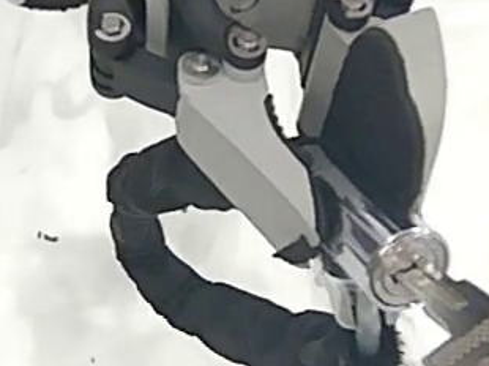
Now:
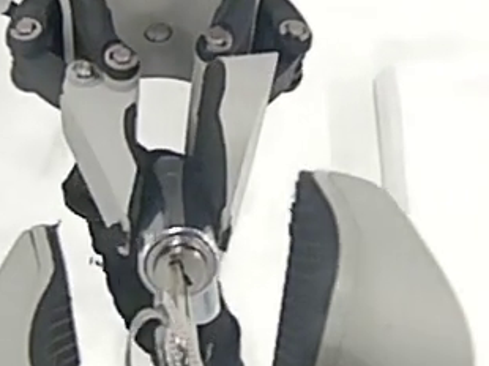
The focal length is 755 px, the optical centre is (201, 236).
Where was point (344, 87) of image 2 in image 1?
hidden
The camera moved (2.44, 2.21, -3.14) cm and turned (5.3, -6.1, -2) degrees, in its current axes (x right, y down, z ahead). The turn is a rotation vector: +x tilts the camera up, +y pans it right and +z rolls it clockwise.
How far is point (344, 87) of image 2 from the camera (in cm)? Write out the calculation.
In image 1: hidden, so can't triangulate
Depth by eye ≈ 51.0 cm
